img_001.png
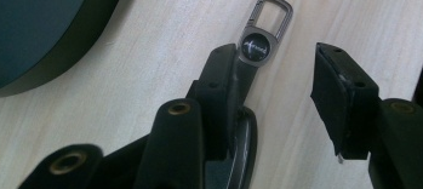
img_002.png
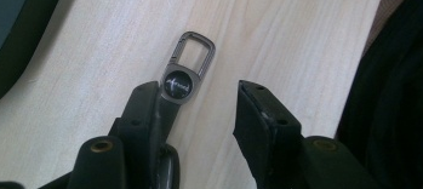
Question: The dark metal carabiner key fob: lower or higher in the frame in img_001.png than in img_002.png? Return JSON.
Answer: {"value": "higher"}

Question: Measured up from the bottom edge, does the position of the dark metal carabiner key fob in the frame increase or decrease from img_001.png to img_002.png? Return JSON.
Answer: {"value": "decrease"}

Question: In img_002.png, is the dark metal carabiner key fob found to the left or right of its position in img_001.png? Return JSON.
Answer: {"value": "left"}

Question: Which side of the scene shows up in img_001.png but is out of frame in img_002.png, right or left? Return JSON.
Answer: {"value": "left"}

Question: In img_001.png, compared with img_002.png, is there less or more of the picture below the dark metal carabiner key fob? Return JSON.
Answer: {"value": "more"}

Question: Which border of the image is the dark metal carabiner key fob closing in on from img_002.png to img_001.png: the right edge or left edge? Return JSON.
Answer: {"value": "right edge"}

